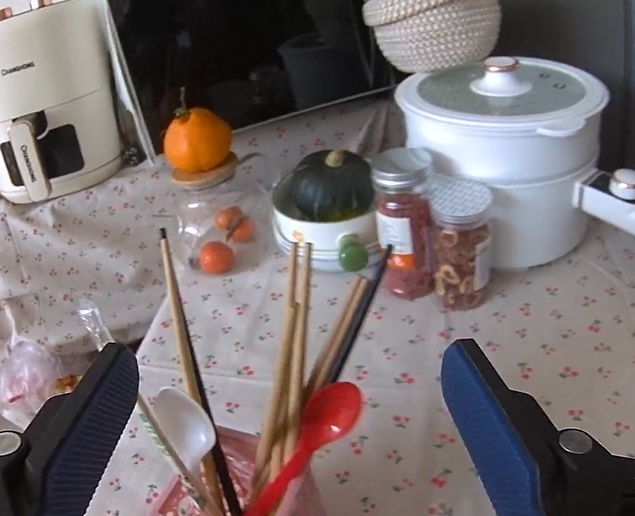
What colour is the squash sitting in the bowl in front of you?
The squash is dark green.
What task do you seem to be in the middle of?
Reaching for utensils
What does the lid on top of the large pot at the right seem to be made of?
The lid seems to be mostly made of glass.
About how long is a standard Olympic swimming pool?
50 metres
Depth reading at the air fryer near 43,100 in millimetres? A rough figure will do. Just the number.
568
Quick one: depth of the red spoon near 323,426 in millimetres? A rough figure will do. Just the number.
239
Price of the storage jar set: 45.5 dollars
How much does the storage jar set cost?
The storage jar set costs 45.5 dollars.
